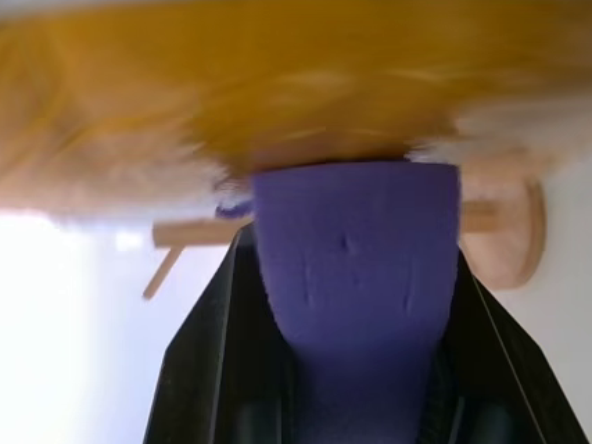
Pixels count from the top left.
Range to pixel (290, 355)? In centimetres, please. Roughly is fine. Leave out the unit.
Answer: 6
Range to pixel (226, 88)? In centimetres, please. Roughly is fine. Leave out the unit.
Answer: 6
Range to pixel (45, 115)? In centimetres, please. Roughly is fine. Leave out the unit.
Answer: 7
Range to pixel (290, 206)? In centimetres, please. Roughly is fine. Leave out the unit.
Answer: 6
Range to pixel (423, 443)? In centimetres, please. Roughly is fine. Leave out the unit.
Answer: 7
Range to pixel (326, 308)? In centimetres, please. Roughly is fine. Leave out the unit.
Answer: 6
